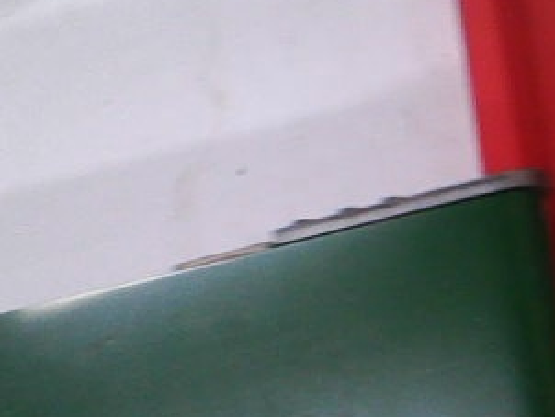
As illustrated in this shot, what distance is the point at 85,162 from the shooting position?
382 mm

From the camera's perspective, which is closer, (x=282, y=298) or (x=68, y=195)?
(x=282, y=298)

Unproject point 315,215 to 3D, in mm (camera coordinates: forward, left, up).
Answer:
(341, -14, -3)

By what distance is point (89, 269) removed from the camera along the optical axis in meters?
0.366

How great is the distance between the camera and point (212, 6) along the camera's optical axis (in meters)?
0.385

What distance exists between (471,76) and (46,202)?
7.13 inches

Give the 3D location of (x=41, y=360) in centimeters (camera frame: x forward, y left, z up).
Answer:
(28.0, 7.0, -4.6)

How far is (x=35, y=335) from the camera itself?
0.283m

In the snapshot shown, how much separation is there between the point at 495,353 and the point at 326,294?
0.167 feet

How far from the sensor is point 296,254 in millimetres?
263

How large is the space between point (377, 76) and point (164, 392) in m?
0.153

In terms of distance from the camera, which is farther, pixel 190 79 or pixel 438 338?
pixel 190 79

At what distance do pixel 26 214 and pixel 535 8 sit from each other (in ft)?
0.712

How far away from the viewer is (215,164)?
0.362 meters

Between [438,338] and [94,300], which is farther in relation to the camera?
[94,300]

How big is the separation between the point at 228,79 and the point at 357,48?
5.4cm

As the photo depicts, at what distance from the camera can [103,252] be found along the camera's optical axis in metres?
0.366

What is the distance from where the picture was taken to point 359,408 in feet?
0.803

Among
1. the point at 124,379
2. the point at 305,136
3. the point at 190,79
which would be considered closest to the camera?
the point at 124,379

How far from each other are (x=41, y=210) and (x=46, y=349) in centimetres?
11.2

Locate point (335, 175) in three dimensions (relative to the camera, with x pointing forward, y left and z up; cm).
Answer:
(34.4, -2.2, 1.3)

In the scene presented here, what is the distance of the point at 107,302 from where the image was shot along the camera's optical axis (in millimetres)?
279

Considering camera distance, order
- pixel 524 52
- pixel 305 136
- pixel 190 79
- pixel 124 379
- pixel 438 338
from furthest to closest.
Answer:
1. pixel 190 79
2. pixel 305 136
3. pixel 524 52
4. pixel 124 379
5. pixel 438 338
